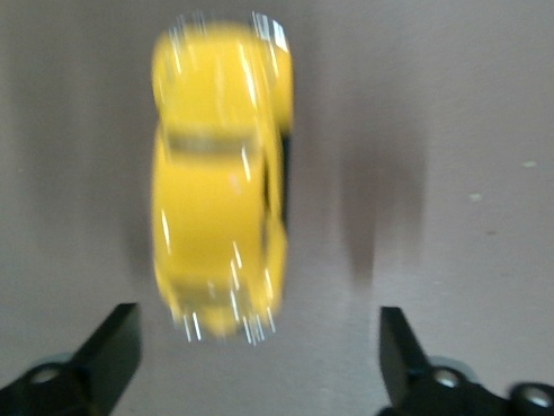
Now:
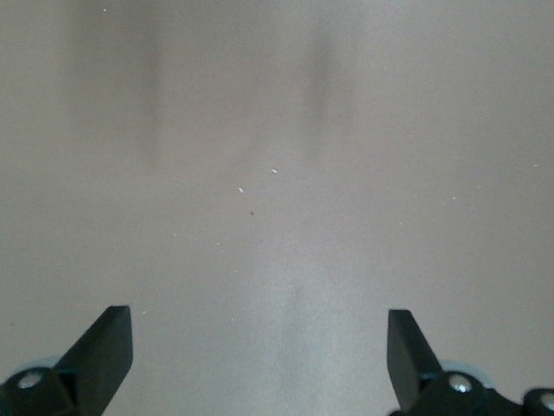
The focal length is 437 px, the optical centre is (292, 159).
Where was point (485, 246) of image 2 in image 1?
out of view
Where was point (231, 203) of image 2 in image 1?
[460, 218]
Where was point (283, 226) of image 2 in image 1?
[542, 250]
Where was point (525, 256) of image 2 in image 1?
out of view
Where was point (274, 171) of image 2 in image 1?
[529, 165]
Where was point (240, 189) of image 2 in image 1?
[474, 196]
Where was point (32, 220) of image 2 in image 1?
[154, 258]
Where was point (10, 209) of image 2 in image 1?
[123, 242]
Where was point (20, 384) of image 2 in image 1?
on the gripper
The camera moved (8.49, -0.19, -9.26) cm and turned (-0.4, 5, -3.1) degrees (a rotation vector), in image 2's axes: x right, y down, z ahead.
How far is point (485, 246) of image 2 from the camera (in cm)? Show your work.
Same point in image 1: out of view, so can't triangulate
Depth by eye ~ 27.5 cm
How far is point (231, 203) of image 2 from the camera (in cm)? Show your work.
Same point in image 1: (460, 218)
Lens distortion: small
Corrected for the turn = (460, 218) rotated by (0.4, -5, 3.1) degrees = (414, 221)
Parallax in x = 414 - 231 = 183 px
Pixels from centre = 414 - 292 = 122 px
Depth = (focal length * move right - pixels from centre * move ahead) / parallax = (437 * 8.49 - 122 * (-9.26)) / 183 = (3710.13 - (-1129.72)) / 183 = 4839.85 / 183 = 26.4 cm
